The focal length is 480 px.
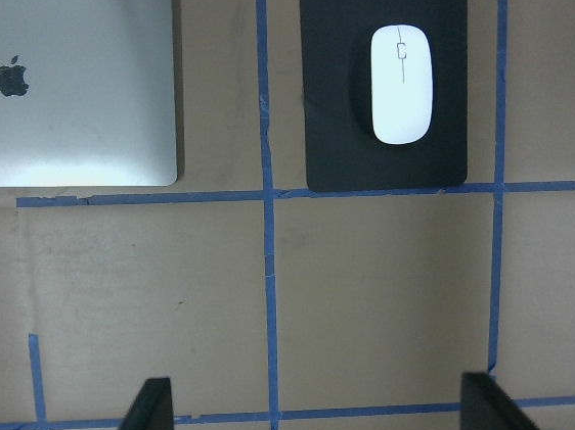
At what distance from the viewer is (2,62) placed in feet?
1.464

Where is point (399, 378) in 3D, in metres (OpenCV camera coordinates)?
(0.121, 0.178, 0.519)

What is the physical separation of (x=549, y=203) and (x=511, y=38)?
17.5 centimetres

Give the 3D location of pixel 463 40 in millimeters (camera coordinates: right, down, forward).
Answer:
(175, -174, 476)

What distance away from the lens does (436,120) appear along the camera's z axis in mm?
484

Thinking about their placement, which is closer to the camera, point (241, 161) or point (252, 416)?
point (241, 161)

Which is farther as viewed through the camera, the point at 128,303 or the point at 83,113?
the point at 128,303

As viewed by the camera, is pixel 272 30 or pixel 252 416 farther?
pixel 252 416

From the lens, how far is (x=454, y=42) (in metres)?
0.475

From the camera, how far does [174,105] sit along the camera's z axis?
464mm

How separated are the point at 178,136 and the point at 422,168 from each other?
9.77 inches

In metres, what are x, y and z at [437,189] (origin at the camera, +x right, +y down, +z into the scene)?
(0.154, -0.026, 0.494)

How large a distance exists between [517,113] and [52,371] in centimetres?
55.0

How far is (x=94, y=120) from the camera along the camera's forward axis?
459 millimetres

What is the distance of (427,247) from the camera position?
50.1 cm

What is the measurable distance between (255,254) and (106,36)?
257 mm

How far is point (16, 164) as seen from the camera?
459 mm

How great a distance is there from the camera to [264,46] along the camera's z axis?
1.524ft

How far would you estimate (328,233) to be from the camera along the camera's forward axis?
1.617ft

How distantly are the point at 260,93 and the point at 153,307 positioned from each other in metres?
0.245

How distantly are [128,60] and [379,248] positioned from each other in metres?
0.312
